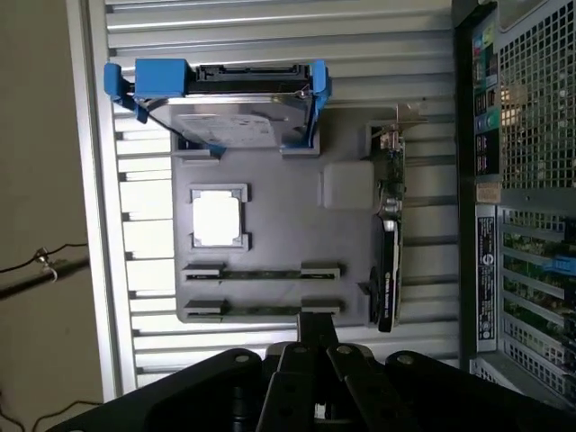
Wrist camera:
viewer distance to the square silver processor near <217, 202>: 328 millimetres
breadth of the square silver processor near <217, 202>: 46 millimetres
